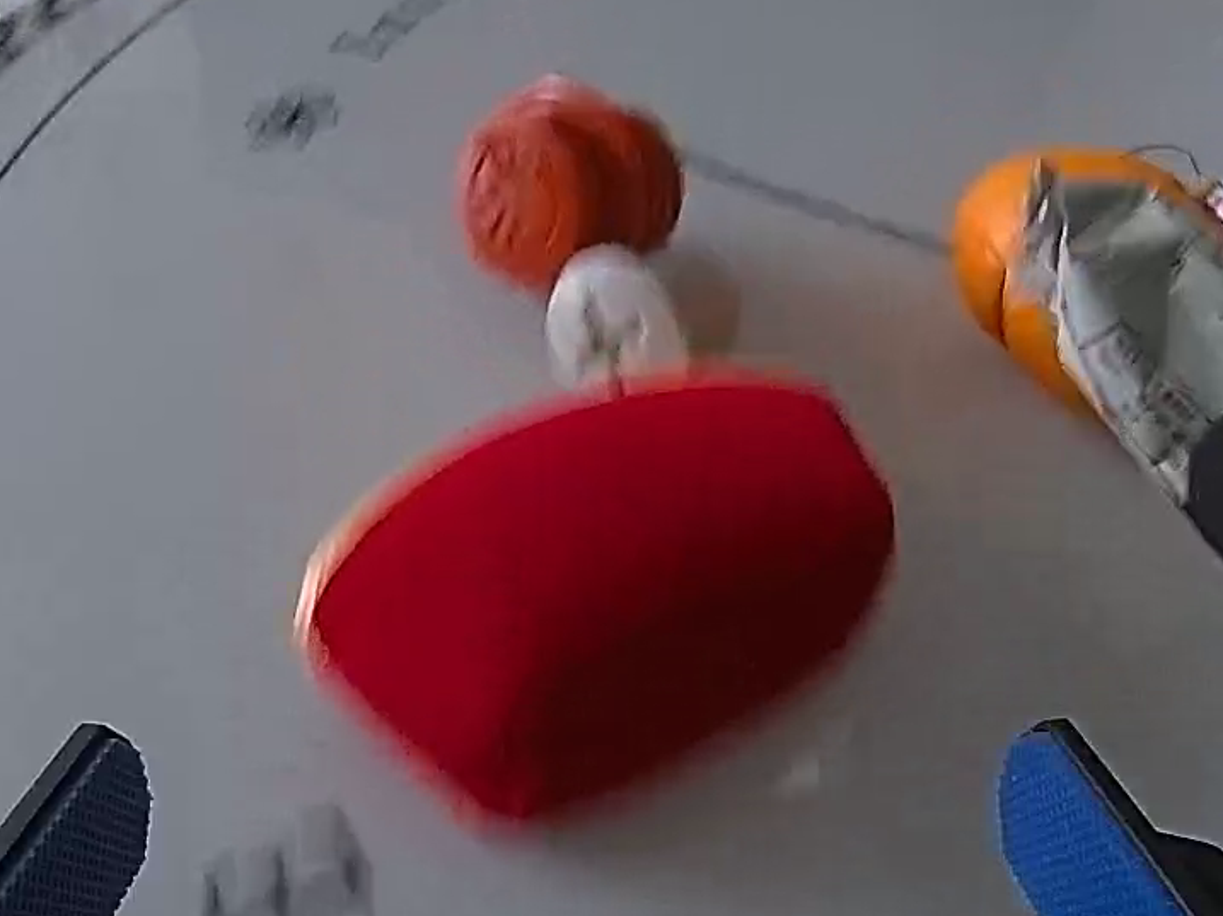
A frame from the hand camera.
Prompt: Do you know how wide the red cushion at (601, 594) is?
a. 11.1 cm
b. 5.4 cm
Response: b.

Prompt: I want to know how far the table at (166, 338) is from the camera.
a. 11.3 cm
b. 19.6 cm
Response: b.

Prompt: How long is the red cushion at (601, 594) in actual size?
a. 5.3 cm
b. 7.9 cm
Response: b.

